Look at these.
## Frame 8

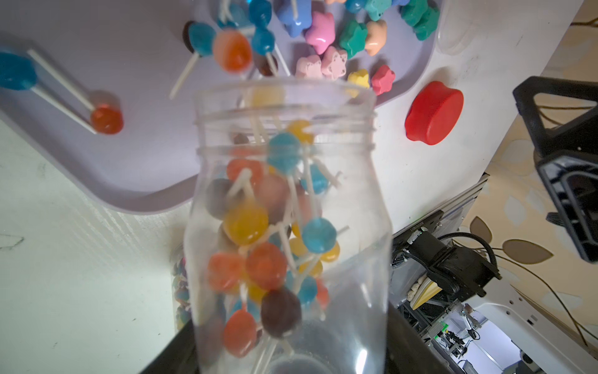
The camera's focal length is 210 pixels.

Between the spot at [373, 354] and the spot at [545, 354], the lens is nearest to the spot at [373, 354].
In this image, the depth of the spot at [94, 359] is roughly 0.213 meters.
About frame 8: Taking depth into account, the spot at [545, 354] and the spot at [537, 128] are 0.347 meters apart.
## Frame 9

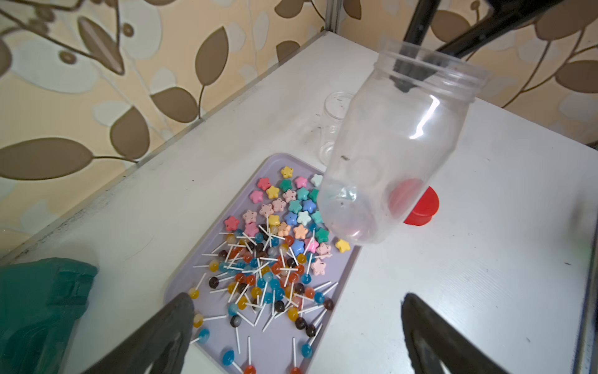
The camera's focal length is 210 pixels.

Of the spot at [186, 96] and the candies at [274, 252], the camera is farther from the spot at [186, 96].
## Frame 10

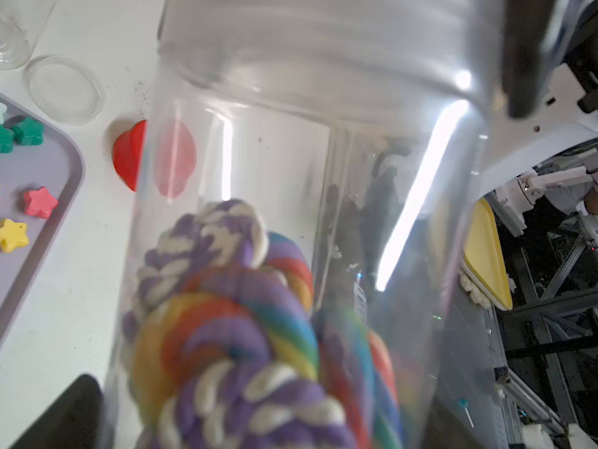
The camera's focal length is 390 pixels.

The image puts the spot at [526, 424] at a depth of 0.853 meters.
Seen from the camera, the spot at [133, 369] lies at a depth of 0.066 meters.
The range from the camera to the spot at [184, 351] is 0.063 meters.
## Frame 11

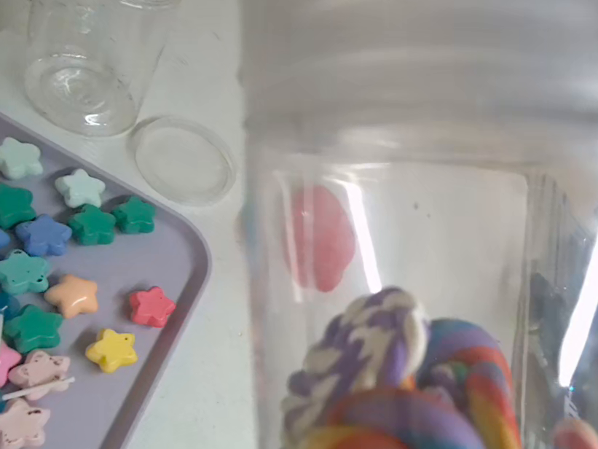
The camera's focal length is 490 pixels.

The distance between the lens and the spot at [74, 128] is 0.383 meters.
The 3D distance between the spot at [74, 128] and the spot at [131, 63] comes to 0.061 meters.
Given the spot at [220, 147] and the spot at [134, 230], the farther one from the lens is the spot at [220, 147].
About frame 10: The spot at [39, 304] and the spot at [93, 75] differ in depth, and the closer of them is the spot at [39, 304].
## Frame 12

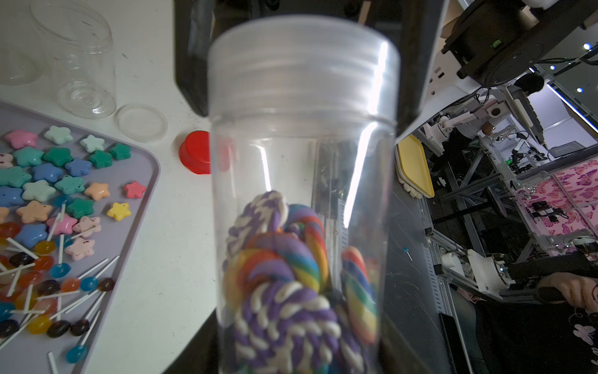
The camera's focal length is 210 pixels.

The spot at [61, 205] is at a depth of 0.239 meters.
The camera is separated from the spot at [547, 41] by 0.239 meters.
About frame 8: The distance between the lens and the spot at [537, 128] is 0.200 meters.
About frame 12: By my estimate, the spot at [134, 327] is 0.242 meters from the camera.
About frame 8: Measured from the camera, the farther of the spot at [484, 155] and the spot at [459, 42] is the spot at [484, 155].
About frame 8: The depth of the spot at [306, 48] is 0.157 meters.
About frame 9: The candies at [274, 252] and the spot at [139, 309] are 0.205 meters apart.
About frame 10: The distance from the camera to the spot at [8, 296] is 0.251 meters.
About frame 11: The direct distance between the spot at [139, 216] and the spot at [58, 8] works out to 0.110 meters.
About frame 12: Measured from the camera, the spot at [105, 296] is 0.236 meters away.
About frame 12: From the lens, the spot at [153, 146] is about 0.337 meters away.
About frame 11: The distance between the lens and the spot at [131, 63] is 0.353 meters.
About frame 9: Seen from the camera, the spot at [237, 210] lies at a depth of 0.368 meters.
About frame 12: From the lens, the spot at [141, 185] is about 0.293 meters away.
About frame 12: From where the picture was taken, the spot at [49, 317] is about 0.207 meters away.
